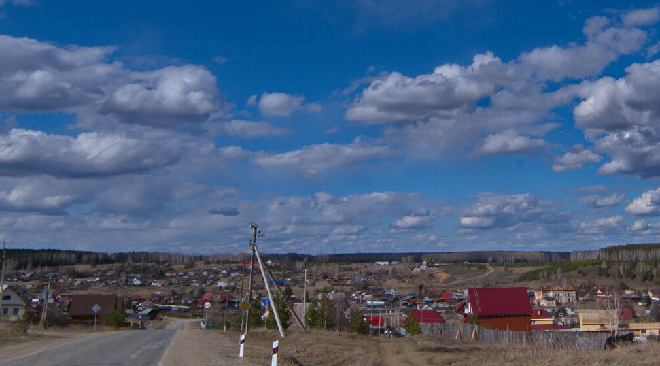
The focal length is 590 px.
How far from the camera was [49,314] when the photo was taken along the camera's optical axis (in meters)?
60.7

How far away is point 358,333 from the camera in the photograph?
47.1 meters

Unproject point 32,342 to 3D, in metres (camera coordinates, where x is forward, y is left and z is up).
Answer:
(33.21, 16.83, -9.03)

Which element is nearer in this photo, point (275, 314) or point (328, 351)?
point (328, 351)

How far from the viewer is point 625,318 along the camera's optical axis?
222 feet

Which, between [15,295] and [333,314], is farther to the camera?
[15,295]

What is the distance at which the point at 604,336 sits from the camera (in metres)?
30.9

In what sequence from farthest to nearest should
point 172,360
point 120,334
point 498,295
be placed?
1. point 498,295
2. point 120,334
3. point 172,360

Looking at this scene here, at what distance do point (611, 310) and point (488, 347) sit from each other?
30343 millimetres

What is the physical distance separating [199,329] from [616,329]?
121 feet

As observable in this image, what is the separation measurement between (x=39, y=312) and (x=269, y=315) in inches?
1239

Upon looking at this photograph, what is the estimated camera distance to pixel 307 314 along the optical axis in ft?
167

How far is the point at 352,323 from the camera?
48.3 m

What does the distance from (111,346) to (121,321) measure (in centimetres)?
3979

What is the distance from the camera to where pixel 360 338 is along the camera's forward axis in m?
43.3

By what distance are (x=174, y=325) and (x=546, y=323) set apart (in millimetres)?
45332

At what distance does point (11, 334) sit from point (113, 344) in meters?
10.2

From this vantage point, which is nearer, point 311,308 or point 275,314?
point 275,314

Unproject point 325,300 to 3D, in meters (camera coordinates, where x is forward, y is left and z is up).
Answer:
(50.90, 0.40, -10.28)

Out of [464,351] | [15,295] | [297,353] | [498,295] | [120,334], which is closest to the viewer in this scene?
[297,353]

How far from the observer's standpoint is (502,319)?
53506 millimetres

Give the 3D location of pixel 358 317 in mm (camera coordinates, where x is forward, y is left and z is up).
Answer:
(47994, -2302, -11085)

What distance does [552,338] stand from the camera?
107 ft
